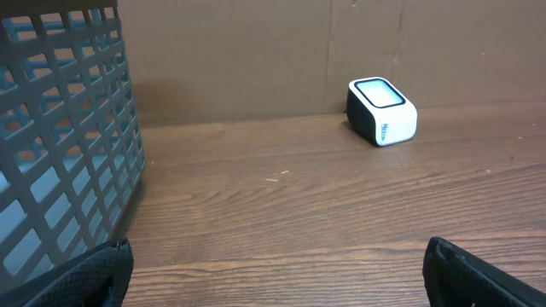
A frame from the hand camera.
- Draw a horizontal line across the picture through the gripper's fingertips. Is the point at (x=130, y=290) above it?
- No
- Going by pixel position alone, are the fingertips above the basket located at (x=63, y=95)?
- No
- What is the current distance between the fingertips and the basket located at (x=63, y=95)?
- Around 8.2 inches
